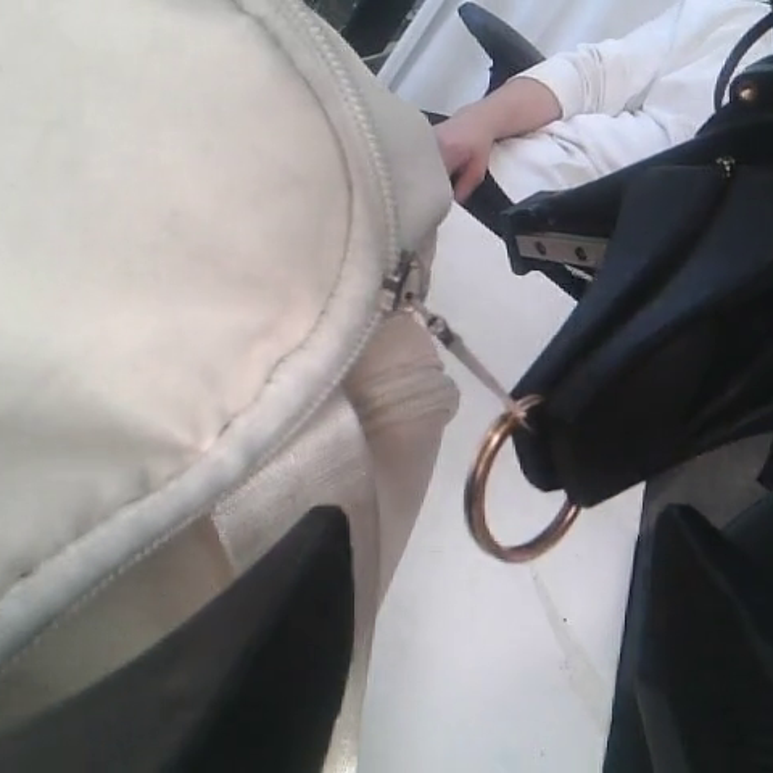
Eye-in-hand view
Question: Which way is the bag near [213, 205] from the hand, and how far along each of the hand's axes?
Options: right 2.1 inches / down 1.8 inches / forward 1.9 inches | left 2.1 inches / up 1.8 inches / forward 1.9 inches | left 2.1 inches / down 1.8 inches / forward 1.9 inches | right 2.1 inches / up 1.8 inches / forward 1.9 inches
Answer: left 2.1 inches / up 1.8 inches / forward 1.9 inches

